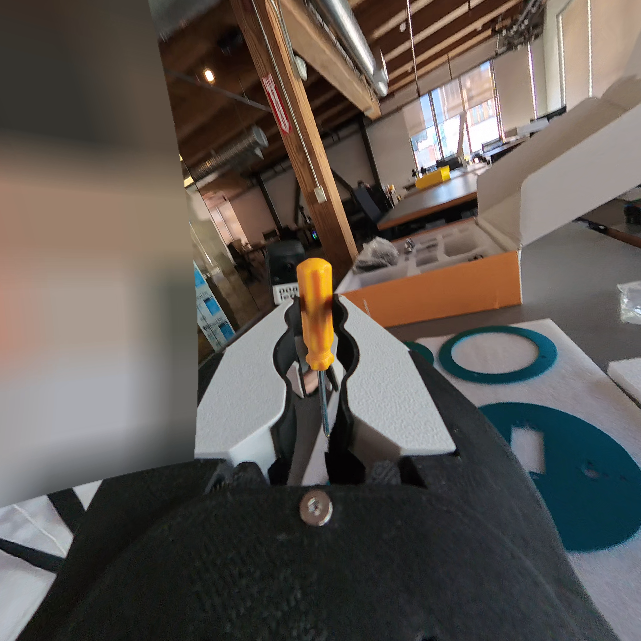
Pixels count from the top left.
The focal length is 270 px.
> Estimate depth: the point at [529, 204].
The point at [529, 204] sits 0.348 m from the camera.
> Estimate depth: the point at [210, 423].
The point at [210, 423] sits 0.070 m from the camera.
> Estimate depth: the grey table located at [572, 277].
The grey table located at [572, 277] sits 0.417 m from the camera.
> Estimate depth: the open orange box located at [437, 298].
The open orange box located at [437, 298] sits 0.436 m from the camera.
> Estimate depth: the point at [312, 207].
The point at [312, 207] sits 2.747 m from the camera.
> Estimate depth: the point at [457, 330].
The point at [457, 330] sits 0.404 m from the camera.
